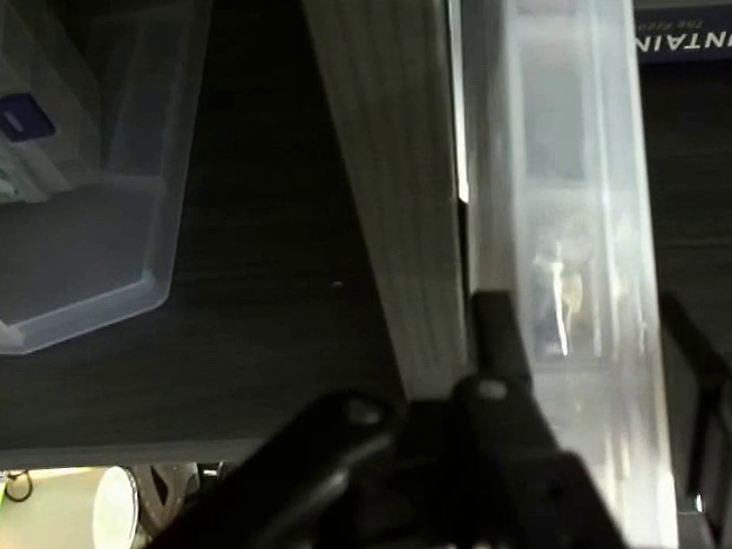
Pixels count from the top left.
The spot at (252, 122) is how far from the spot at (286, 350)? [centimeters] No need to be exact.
Estimated: 14 cm.

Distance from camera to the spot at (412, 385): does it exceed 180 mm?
yes

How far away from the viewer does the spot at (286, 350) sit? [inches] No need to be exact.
About 16 in from the camera.

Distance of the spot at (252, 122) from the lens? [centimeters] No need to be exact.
It's about 47 cm away.

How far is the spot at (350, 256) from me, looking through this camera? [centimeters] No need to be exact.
Approximately 42 cm.

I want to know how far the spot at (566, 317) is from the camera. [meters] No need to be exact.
The camera is 0.15 m from the spot at (566, 317).

